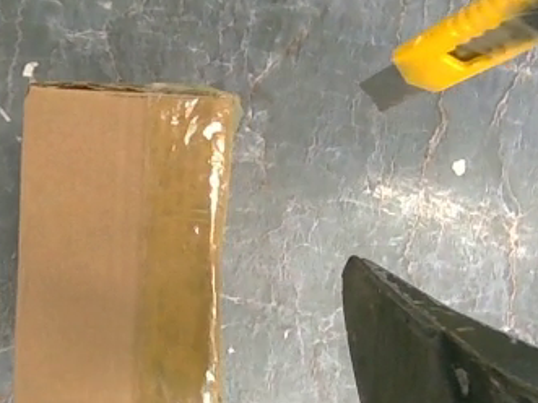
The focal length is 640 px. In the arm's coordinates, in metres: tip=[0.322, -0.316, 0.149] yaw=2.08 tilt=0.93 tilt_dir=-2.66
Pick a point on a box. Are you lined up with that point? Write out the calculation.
Box: pixel (125, 163)
Where the gripper would land if lowered vertically: (164, 271)
Offset right in the image ~ -0.011 m
Offset up in the image ~ 0.031 m
Image right, in the arm's axes = (cos(yaw), sin(yaw)) = (cos(2.08), sin(2.08)) = (-0.487, 0.873)
Image up, in the arm's axes = (-sin(yaw), cos(yaw)) = (-0.873, -0.487)
Move = offset right * image right + offset up * image up = -0.011 * (-0.487, 0.873) + 0.031 * (-0.873, -0.487) = (-0.022, -0.025) m
Goal = tip + move = (0.322, -0.316) + (-0.022, -0.025) = (0.300, -0.341) m
Length of the move = sqrt((-0.022)**2 + (-0.025)**2) = 0.033 m
Lined up (within 0.02 m)? 0.033 >= 0.02, so no
